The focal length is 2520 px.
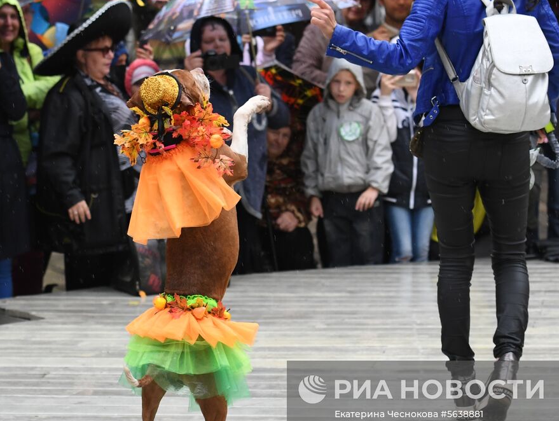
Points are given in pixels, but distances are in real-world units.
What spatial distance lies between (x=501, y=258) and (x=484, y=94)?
0.90 meters

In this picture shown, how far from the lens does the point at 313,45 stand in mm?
18237

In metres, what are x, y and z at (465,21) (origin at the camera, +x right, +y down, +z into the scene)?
(0.70, -0.71, 9.49)

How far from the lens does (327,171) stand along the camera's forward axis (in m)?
17.5

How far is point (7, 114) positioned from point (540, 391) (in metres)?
5.53

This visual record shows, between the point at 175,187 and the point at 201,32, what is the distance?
8159 mm

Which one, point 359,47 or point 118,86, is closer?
point 359,47

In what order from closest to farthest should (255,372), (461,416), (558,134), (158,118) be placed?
1. (158,118)
2. (461,416)
3. (255,372)
4. (558,134)

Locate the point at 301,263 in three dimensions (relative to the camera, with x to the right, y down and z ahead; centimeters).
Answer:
(16, 39, 1833)

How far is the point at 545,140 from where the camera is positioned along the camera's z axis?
1163cm

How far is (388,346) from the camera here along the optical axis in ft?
42.3

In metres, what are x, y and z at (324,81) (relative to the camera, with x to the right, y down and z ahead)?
(0.32, -0.93, 18.07)

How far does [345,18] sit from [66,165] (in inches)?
172

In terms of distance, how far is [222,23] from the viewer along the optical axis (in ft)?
53.5

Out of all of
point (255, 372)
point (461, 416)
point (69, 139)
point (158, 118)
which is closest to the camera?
point (158, 118)

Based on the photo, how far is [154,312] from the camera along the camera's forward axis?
27.7ft

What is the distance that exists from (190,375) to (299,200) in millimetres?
9753

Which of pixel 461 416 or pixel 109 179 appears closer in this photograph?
pixel 461 416

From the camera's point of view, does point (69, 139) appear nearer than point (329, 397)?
No

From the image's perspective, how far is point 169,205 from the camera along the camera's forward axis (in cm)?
814

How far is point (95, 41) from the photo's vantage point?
51.1 ft

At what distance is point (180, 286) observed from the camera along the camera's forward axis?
8.45 m

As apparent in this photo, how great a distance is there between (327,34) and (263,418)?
1.88 metres
